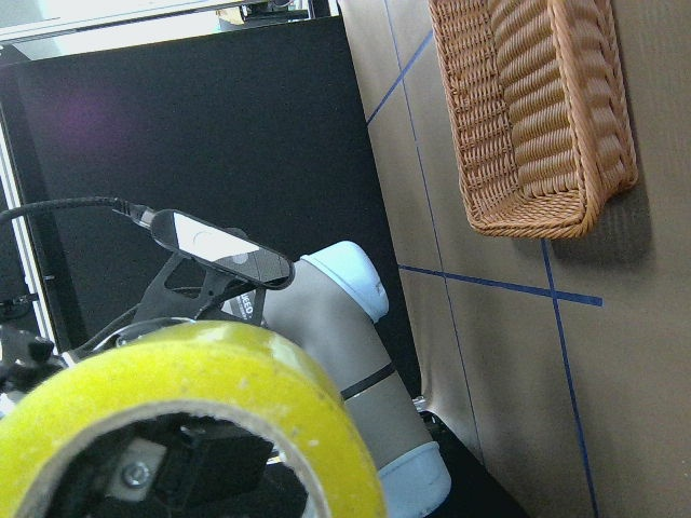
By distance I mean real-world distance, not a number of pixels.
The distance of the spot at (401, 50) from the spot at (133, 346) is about 91 cm.
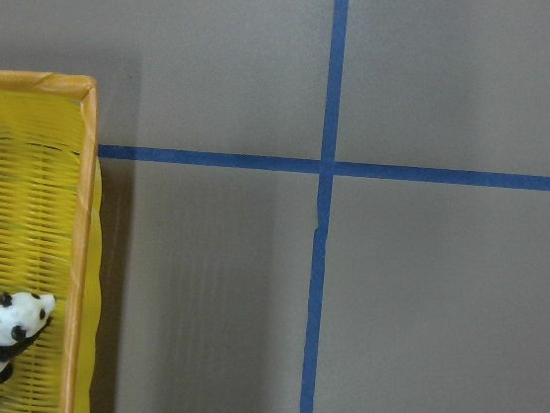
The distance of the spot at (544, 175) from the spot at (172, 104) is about 28 cm.
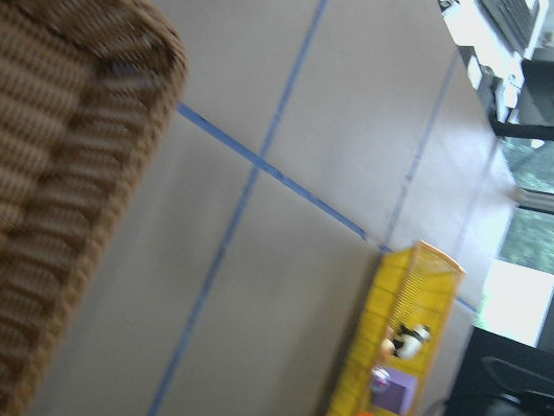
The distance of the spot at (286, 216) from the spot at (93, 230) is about 32 cm.
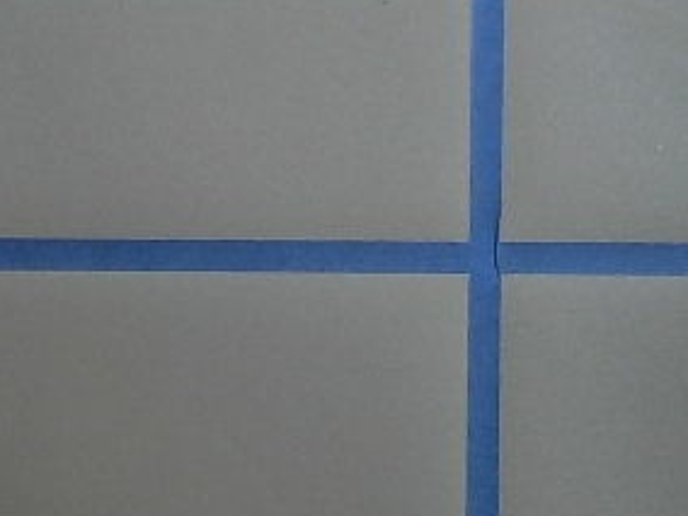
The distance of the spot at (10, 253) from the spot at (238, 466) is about 10 cm.
